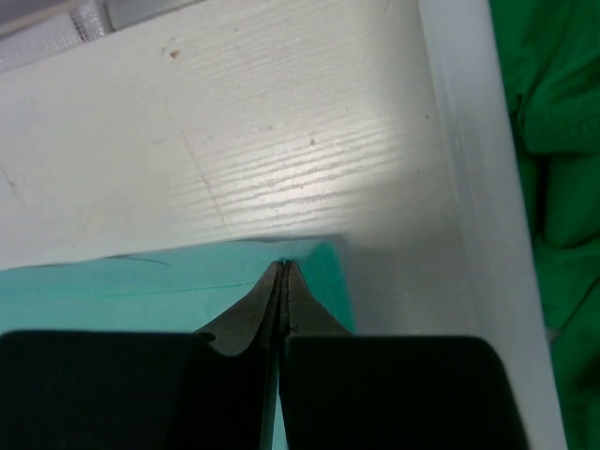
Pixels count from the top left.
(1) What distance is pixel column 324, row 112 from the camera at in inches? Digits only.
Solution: 7.4
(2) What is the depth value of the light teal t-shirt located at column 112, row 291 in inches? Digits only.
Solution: 8.7
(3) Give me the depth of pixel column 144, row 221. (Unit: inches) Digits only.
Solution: 8.4
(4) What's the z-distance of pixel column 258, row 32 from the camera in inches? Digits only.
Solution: 7.5
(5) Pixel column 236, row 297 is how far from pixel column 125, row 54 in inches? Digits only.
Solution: 5.9
